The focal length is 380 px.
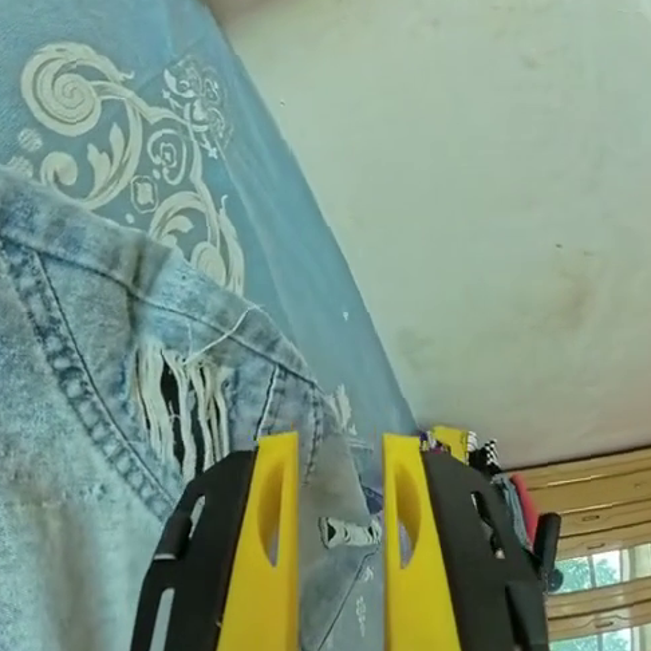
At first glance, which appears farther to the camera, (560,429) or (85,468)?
(560,429)

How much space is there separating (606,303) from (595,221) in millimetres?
279

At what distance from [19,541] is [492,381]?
1232 millimetres

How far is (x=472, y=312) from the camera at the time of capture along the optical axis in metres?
0.917

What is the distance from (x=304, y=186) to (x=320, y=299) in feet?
0.663

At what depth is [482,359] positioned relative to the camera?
1.059 metres

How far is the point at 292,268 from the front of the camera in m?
0.497

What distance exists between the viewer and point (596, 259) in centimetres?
74.7

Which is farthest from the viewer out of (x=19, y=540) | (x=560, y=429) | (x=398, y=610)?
(x=560, y=429)

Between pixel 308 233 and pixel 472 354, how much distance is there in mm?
664

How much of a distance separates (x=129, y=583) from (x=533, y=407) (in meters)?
1.421

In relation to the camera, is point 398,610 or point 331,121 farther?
point 331,121

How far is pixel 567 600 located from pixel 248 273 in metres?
1.905

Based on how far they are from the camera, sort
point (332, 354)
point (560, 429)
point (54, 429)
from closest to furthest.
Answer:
point (54, 429) < point (332, 354) < point (560, 429)

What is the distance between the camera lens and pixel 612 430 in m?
1.358

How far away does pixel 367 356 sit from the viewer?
801 mm

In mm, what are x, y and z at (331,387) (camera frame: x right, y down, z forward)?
(9, 90, 546)

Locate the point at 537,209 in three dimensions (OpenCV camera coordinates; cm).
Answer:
(41.0, -25.6, 68.3)

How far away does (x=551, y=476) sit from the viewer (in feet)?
5.069

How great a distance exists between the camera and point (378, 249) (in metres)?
0.792

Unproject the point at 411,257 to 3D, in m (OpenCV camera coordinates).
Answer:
(0.181, -0.149, 0.803)

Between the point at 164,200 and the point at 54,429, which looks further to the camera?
the point at 164,200

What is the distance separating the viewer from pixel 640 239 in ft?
2.234
